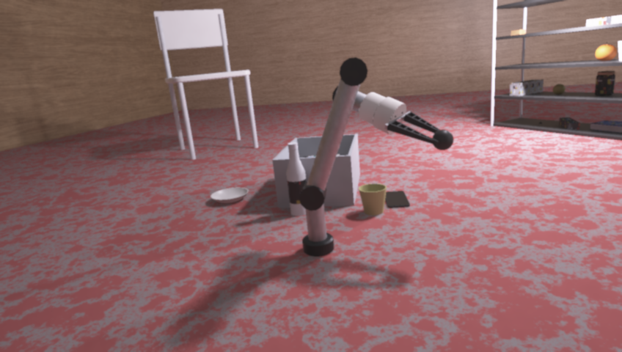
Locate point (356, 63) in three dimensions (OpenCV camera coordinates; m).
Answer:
(0.099, -0.244, 0.876)

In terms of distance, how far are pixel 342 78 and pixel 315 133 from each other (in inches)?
74.51

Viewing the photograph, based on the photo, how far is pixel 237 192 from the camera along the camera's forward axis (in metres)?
1.57

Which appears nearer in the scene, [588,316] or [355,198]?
[588,316]

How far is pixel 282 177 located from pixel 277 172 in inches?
0.89

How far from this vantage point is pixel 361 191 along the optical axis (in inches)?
48.27

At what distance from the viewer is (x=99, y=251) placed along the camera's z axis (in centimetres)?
117.3

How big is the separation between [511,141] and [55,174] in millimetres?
2453

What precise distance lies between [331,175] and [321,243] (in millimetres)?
363

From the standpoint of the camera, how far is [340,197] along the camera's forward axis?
1.34 m

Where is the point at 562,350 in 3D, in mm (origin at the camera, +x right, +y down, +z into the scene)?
(392, 272, 630)

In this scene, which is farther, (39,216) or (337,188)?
(39,216)

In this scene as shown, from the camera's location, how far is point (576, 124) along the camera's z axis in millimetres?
2026

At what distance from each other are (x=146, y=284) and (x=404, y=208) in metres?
0.77

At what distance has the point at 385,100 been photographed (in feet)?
3.20

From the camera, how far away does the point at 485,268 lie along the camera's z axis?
0.89m

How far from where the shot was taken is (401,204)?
1287mm

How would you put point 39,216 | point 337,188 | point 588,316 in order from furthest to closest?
point 39,216 → point 337,188 → point 588,316

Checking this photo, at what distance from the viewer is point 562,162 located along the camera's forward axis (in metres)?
1.58

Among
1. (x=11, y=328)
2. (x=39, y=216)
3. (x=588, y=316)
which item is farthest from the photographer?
(x=39, y=216)

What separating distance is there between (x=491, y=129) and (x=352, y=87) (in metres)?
1.71

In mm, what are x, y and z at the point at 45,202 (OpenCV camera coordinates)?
(-1143, 112, 1745)
